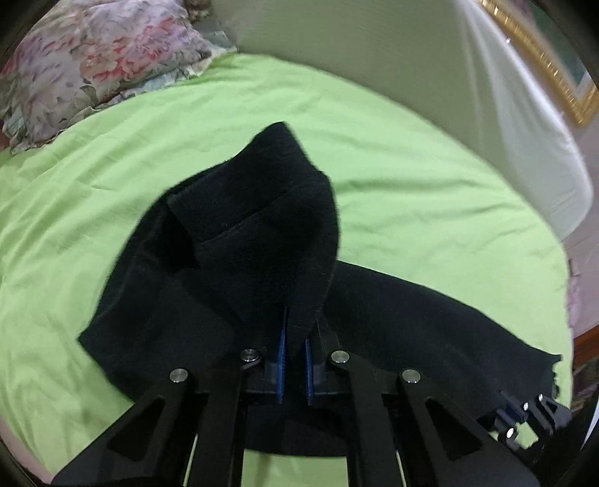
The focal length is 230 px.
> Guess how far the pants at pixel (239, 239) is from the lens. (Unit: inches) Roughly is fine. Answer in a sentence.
Seen from the camera, the pants at pixel (239, 239) lies at a depth of 5 inches.
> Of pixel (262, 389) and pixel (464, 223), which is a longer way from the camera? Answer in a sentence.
For pixel (262, 389) versus pixel (464, 223), the deeper object is pixel (464, 223).
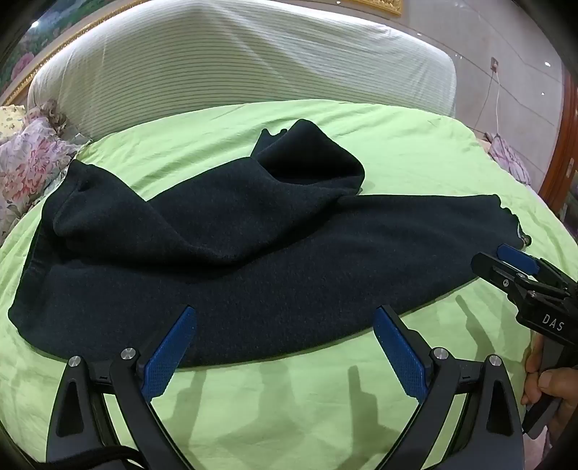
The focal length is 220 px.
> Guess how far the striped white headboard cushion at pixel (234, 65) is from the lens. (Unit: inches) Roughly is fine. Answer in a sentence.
Seen from the camera, the striped white headboard cushion at pixel (234, 65) lies at a depth of 16 inches.
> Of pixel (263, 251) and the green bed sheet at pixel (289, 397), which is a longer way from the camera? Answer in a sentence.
For pixel (263, 251) versus the green bed sheet at pixel (289, 397), the deeper object is pixel (263, 251).
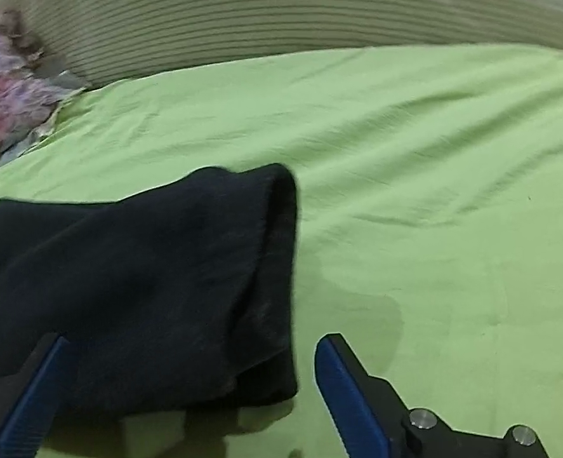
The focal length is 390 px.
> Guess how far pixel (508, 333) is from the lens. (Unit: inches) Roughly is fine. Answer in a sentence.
Seen from the camera, pixel (508, 333) lies at a depth of 7 inches.
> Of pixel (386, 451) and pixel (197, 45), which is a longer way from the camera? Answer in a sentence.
For pixel (386, 451) versus pixel (197, 45), the deeper object is pixel (197, 45).
